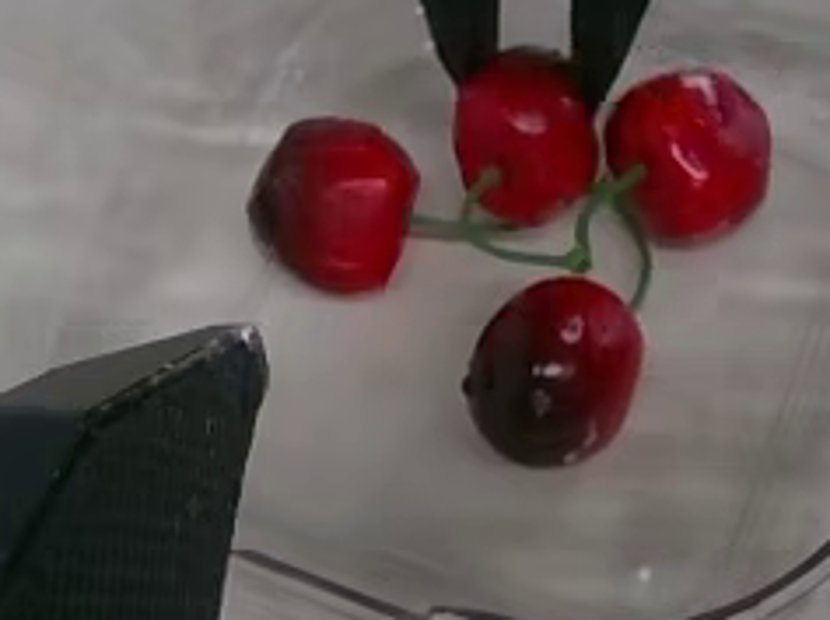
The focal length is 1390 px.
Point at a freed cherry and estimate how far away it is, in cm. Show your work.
Position in the image: (337, 183)
Opposite edges: (300, 274), (373, 127)
Apparent size = √((373 − 300)² + (274 − 127)²) = 164 px
Physical size ≈ 3.0 cm
Distance from the camera = focal length × physical size ÷ apparent size = 1390 × 3.0 ÷ 164 = 25.4 cm
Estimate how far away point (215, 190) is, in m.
0.270
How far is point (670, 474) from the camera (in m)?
0.243
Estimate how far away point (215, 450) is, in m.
0.090
